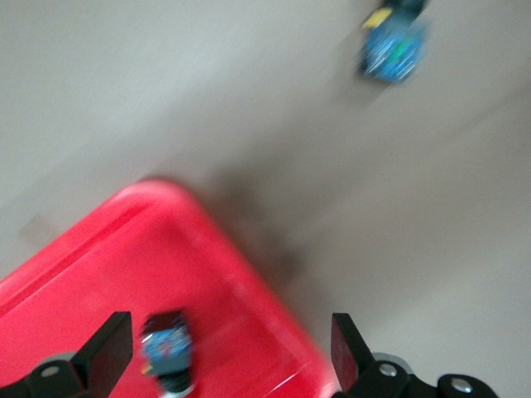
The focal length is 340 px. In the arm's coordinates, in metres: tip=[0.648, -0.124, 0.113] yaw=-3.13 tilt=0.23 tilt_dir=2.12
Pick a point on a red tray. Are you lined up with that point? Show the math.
Red tray: at (148, 253)
Spot straight below the gripper: (225, 241)
Gap right in the image ≈ -0.062 m
Gap up in the image ≈ -0.017 m
Image right, in the arm's axes = (cos(yaw), sin(yaw)) = (cos(-3.13), sin(-3.13)) = (-1.000, -0.012)
Image up, in the arm's axes = (-sin(yaw), cos(yaw)) = (0.012, -1.000)
Move = gap right × image right + gap up × image up = -0.062 × (-1.000, -0.012) + (-0.017) × (0.012, -1.000) = (0.062, 0.018) m
New position = tip + move = (0.648, -0.124) + (0.062, 0.018) = (0.710, -0.106) m
Distance to move = √(0.062² + 0.018²) = 0.065 m
Lined up (within 0.02 m)? 0.065 ≥ 0.02, so no
